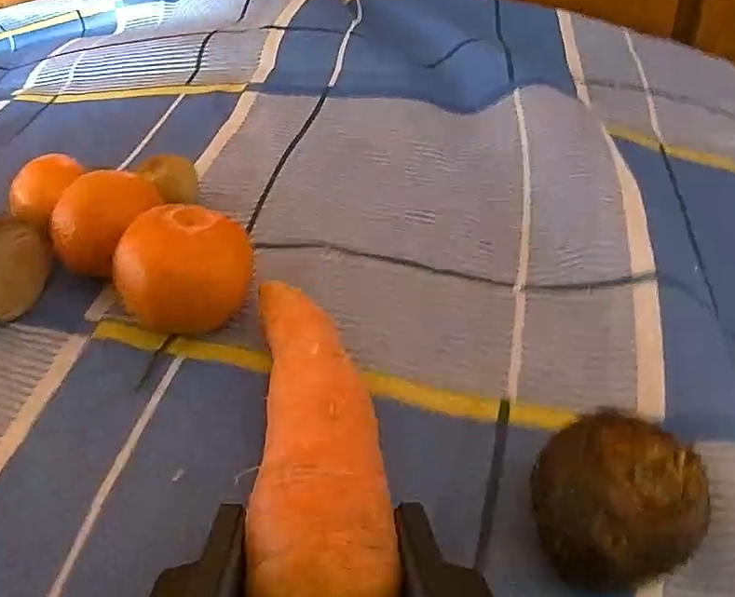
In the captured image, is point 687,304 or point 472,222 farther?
point 472,222

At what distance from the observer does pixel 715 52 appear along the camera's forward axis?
33.7cm

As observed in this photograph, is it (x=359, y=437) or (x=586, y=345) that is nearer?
(x=359, y=437)

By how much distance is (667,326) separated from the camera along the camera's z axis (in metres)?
0.150

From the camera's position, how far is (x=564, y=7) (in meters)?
0.349

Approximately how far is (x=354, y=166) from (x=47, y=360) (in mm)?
134

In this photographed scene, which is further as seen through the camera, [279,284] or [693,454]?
[279,284]

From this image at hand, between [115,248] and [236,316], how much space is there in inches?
1.74

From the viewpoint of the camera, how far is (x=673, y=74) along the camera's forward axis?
10.81 inches

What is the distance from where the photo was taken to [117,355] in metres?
0.161

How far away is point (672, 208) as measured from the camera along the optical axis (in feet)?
0.674

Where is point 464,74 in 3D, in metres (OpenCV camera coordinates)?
(0.048, -0.110, 0.263)

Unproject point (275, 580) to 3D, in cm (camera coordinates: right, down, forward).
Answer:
(-1.6, 4.9, 9.1)

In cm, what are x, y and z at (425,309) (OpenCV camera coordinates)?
(1.7, 0.3, 17.1)

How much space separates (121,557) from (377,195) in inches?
5.88

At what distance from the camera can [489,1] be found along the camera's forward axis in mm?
322

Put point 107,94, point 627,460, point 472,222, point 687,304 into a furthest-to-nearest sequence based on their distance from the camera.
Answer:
point 107,94, point 472,222, point 687,304, point 627,460

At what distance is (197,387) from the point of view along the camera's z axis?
0.498ft

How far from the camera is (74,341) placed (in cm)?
16.5

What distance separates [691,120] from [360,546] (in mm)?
265

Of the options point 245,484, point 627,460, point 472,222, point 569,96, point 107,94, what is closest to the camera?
point 627,460

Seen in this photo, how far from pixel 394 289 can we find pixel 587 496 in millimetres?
90

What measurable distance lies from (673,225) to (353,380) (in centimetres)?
14.3
